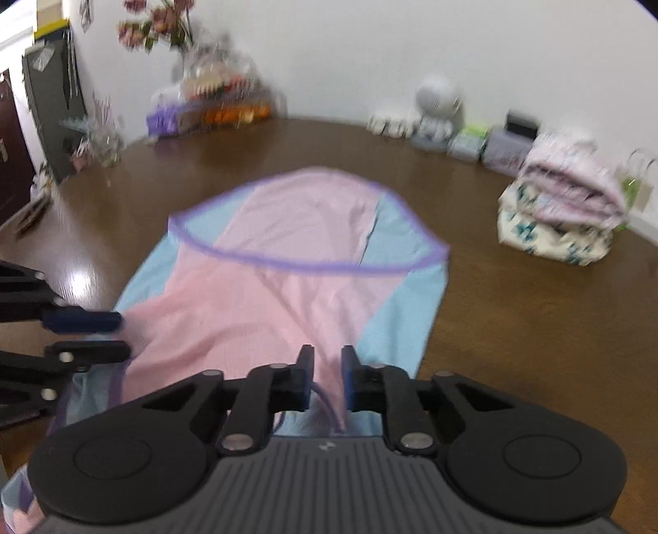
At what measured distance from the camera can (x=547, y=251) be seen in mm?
252

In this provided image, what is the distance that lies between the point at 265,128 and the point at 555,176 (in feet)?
1.844

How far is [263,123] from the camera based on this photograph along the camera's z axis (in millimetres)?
630

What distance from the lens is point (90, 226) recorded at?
0.363 m

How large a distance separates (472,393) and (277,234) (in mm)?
242

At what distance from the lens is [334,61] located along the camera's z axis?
0.518 metres

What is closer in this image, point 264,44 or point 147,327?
point 147,327

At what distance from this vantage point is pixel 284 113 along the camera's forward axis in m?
0.677

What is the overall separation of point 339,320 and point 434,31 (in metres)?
0.504

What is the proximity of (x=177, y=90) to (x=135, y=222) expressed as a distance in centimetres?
48.3

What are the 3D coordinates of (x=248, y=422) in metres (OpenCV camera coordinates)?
(-0.018, 0.033, 0.062)

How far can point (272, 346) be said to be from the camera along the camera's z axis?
191 mm

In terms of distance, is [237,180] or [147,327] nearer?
[147,327]

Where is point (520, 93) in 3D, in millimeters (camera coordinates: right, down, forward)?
(306, -293, 352)

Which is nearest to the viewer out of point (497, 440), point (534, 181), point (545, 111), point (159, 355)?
point (497, 440)

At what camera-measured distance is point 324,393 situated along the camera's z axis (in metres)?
0.170

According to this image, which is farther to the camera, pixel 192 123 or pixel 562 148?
pixel 192 123

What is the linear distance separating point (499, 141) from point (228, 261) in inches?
16.46

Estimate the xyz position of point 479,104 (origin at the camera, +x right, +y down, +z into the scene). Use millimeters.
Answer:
(255, -292, 412)

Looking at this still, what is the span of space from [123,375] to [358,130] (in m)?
0.561

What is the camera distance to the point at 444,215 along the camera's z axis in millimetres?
316

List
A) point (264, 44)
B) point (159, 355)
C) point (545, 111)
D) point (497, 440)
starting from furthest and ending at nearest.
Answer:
point (264, 44)
point (545, 111)
point (159, 355)
point (497, 440)

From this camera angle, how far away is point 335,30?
467 mm
